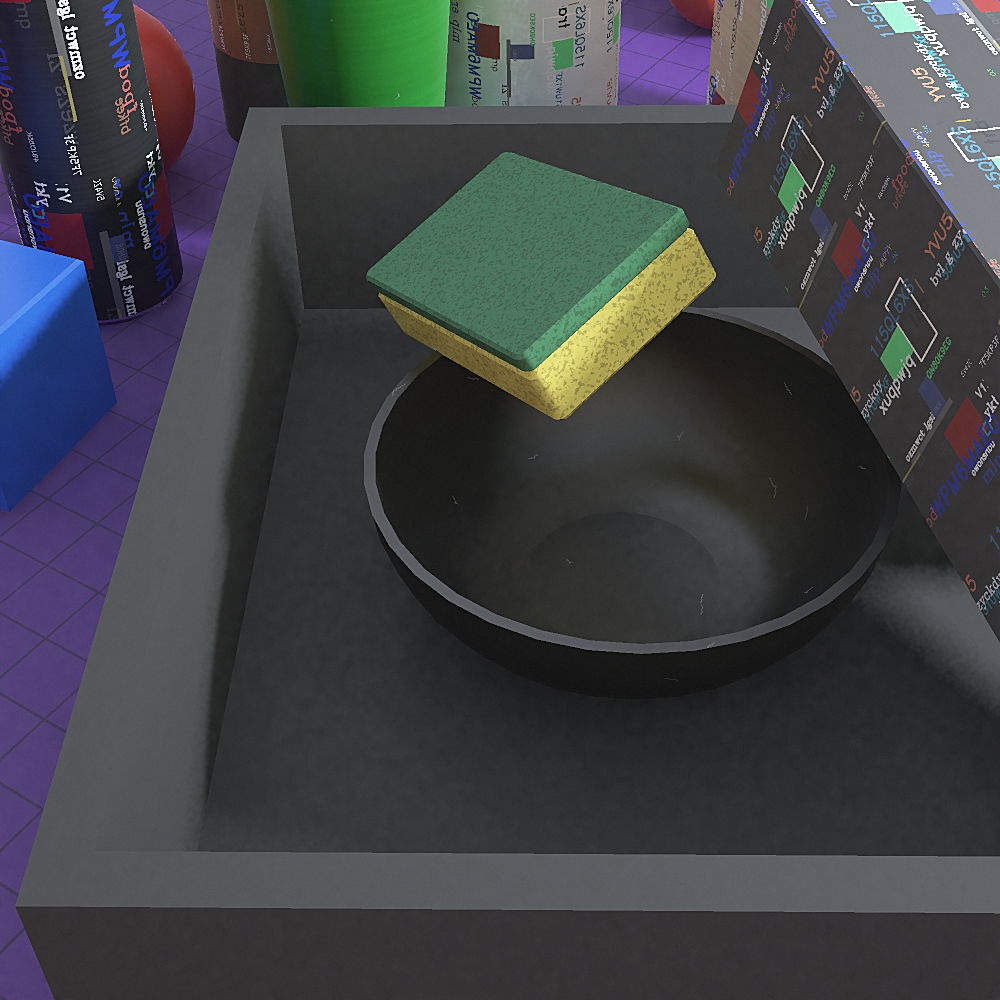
Tell me the distance between the camera and the sponge seen at <543, 279>. Answer in cm.
38.5 cm
how far between the bowl seen at <636, 511> and the sponge seen at <543, 279>
Answer in cm.
9.1 cm
Depth estimate for the bowl seen at <636, 511>, please. Answer in cm.
44.7 cm
